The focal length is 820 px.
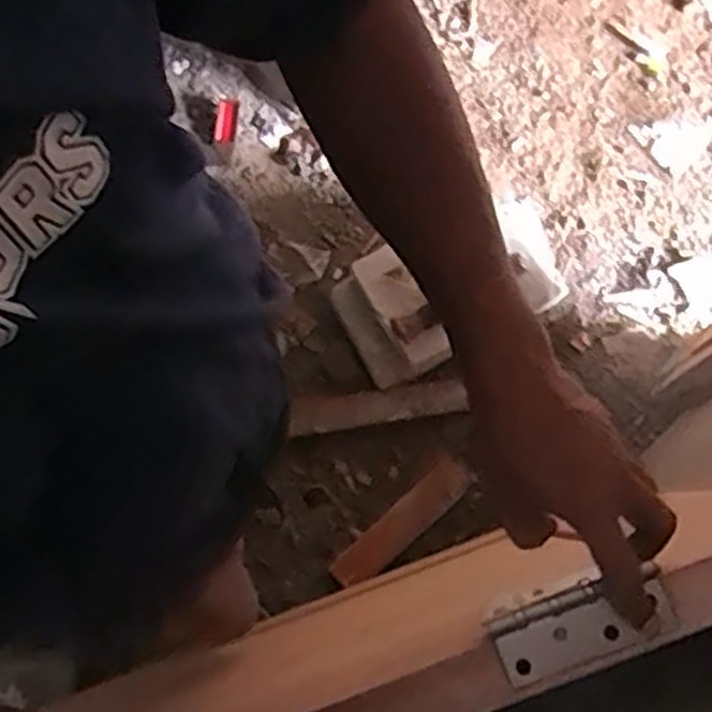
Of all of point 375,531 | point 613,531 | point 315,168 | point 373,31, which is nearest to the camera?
point 373,31

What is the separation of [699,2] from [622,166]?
1.371 feet

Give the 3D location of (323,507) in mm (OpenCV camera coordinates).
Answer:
(-55, 254, 1377)

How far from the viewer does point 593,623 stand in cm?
47.7

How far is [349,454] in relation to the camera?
140.9 cm

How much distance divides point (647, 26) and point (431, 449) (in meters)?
0.989

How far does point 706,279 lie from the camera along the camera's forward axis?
1.503 meters

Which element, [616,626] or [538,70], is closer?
[616,626]

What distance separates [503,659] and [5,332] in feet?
1.127

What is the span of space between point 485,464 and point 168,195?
959 millimetres

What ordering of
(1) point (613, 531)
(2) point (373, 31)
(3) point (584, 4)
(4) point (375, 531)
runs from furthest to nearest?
1. (3) point (584, 4)
2. (4) point (375, 531)
3. (1) point (613, 531)
4. (2) point (373, 31)

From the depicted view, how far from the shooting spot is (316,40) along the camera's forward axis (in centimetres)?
42.6

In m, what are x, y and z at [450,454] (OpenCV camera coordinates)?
(0.159, 0.165, 1.386)

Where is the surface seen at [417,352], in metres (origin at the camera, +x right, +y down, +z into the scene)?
(0.099, -0.006, 1.321)

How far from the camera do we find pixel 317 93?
447 mm

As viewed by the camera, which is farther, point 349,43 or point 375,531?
point 375,531

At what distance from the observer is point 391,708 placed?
47.8 cm

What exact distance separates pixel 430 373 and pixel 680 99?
2.590 ft

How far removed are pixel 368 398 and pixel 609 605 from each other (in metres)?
0.931

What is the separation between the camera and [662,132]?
160.1 centimetres

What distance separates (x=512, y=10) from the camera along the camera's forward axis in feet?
5.467

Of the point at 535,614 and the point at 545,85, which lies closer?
the point at 535,614

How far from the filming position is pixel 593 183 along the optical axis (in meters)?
1.574
